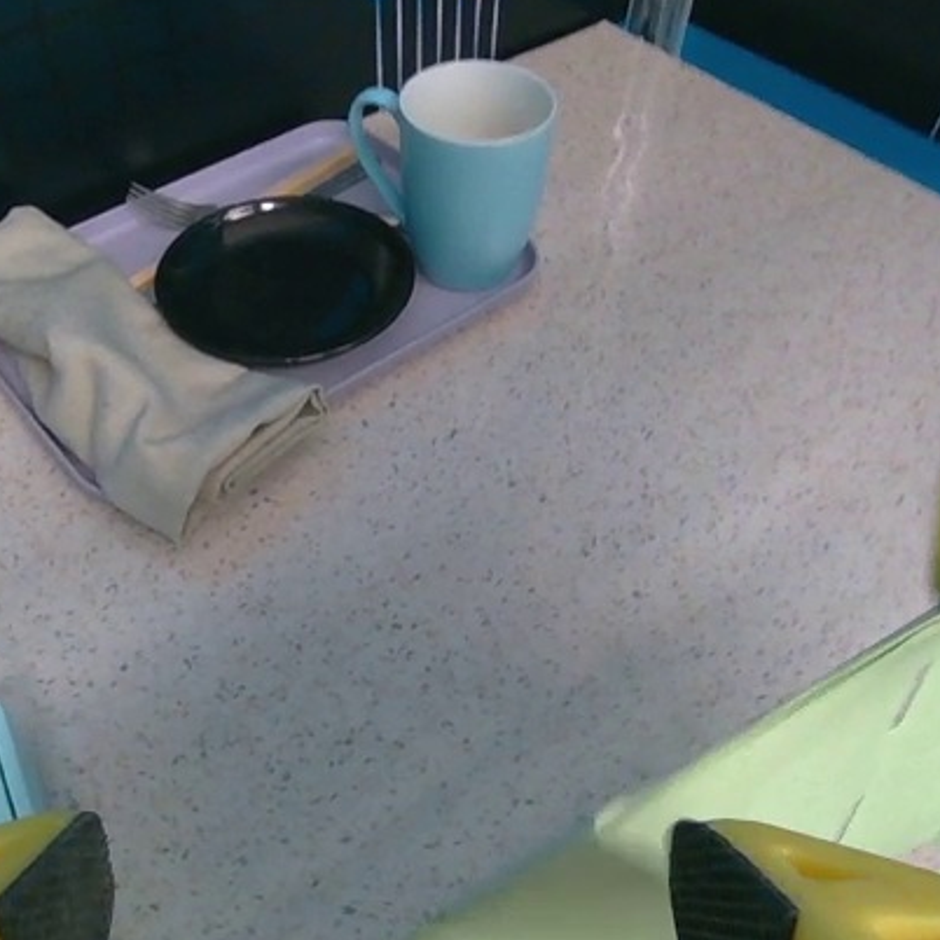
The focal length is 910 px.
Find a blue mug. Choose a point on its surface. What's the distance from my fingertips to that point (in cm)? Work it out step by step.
Where the fingertips would meet: at (391, 864), depth ≈ 9.3 cm
Blue mug: at (468, 169), depth ≈ 46.6 cm
Forward = object depth − fingertip depth = 46.6 − 9.3 = 37.3 cm
Right of the fingertips ≈ 4.5 cm
Down from the fingertips ≈ -21.9 cm
Straight-line distance = √(forward² + right² + down²) = √(37.3² + 4.5² + (-21.9)²) = 43.5 cm
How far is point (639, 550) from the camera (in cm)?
43.4
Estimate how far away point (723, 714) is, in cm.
38.3
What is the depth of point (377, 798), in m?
0.364
